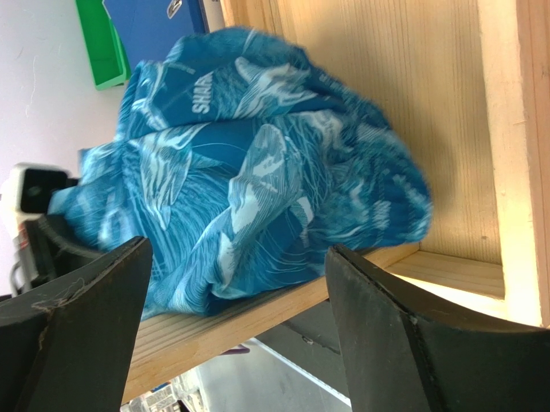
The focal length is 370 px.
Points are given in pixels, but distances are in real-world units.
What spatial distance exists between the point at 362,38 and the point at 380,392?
0.268 m

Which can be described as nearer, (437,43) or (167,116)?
(167,116)

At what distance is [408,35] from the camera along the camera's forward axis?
0.862 ft

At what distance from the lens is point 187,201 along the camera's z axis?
18.9 centimetres

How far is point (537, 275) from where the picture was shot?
19.7 cm

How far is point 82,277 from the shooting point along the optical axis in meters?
0.096

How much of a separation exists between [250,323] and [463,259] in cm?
16.0

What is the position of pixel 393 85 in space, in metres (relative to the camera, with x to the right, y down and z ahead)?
(0.086, -0.089, 0.282)

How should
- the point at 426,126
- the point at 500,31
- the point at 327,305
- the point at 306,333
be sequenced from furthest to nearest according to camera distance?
the point at 306,333 > the point at 327,305 > the point at 426,126 > the point at 500,31

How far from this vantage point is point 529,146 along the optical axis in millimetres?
185

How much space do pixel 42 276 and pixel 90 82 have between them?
0.640 metres

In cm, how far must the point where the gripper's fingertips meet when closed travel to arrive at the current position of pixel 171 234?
6.1

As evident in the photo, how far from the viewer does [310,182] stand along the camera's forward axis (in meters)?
0.200

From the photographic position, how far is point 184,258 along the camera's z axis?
0.193m

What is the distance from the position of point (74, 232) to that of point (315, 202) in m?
0.195

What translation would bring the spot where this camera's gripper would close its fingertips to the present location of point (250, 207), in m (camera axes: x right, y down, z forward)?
(0.004, -0.016, 0.030)

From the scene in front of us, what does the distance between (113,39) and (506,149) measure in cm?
80.8

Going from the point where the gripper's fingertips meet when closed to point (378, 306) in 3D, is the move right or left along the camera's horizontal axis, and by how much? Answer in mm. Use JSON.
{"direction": "right", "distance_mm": 41}

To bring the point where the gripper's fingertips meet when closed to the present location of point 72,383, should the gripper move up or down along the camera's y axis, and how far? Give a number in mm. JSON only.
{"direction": "down", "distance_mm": 24}

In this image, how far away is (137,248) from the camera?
0.425 ft

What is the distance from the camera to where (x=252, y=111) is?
0.203m

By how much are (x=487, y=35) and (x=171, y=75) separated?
15.8cm

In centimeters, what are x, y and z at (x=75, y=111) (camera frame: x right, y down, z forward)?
(-43.2, -20.4, 75.4)

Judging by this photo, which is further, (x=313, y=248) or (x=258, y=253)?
(x=313, y=248)

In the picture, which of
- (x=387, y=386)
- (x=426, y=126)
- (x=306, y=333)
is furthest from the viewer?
(x=306, y=333)

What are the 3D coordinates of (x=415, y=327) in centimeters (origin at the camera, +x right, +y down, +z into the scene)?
(2.6, 2.3, 7.3)
